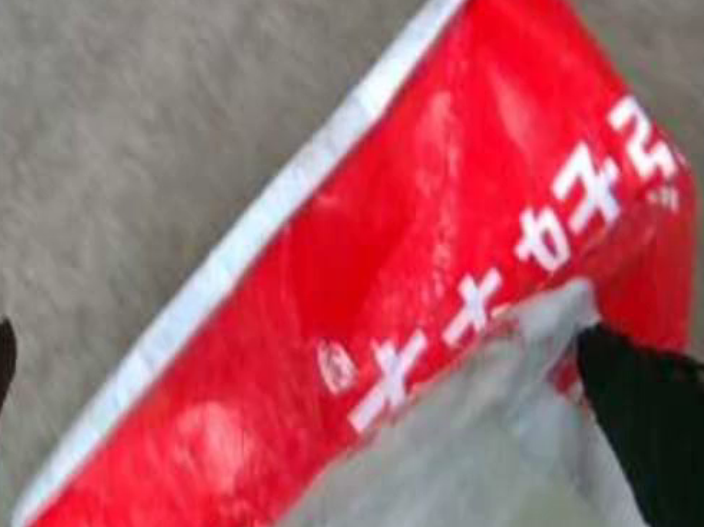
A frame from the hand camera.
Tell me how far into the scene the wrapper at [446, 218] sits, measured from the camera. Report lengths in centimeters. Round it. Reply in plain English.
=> Looking through the camera, the wrapper at [446, 218] is about 15 cm away.
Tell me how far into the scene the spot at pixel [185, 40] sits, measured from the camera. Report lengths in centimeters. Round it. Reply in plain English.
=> Looking through the camera, the spot at pixel [185, 40] is about 20 cm away.
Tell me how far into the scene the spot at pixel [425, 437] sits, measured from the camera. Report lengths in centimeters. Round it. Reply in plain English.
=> Looking through the camera, the spot at pixel [425, 437] is about 14 cm away.
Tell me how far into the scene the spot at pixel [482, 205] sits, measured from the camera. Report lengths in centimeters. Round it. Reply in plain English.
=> Looking through the camera, the spot at pixel [482, 205] is about 14 cm away.
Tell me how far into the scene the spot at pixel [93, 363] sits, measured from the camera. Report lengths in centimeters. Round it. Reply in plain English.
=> Looking through the camera, the spot at pixel [93, 363] is about 19 cm away.
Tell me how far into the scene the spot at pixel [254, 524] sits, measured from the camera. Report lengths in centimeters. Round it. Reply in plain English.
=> Looking through the camera, the spot at pixel [254, 524] is about 14 cm away.
